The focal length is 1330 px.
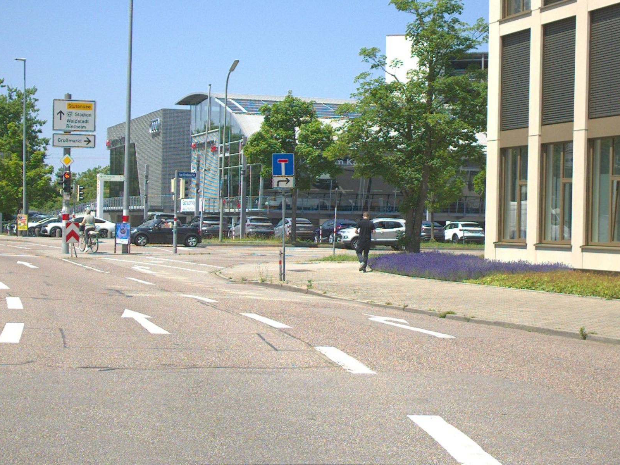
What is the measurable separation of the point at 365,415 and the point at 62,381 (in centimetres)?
294

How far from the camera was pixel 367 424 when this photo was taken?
30.6ft

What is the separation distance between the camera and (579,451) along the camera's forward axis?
27.8ft

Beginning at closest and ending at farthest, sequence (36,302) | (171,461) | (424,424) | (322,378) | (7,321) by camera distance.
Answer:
1. (171,461)
2. (424,424)
3. (322,378)
4. (7,321)
5. (36,302)

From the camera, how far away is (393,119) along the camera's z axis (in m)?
54.1

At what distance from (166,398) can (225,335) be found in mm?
6373

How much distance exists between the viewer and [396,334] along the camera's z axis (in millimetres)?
17612

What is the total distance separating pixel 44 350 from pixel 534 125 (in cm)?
2885

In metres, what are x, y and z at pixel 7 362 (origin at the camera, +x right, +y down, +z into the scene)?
(-2.95, 1.26, 12.94)

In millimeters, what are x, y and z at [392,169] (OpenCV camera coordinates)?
(3255, -2460, 52597)

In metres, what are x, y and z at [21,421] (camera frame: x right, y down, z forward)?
(-1.98, 1.29, 9.12)

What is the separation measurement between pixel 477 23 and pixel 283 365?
4526 cm

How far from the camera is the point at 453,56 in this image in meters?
54.2

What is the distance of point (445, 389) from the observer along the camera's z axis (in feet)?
37.9

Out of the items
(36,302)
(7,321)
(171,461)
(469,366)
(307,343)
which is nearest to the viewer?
(171,461)

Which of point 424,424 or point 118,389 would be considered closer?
point 424,424

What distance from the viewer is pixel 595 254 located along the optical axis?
1456 inches

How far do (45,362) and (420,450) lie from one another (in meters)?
5.75

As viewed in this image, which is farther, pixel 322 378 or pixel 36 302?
pixel 36 302

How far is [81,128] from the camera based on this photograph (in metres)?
52.7

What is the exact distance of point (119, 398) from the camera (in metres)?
10.2

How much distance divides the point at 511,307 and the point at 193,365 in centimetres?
1276

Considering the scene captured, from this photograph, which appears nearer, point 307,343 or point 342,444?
point 342,444
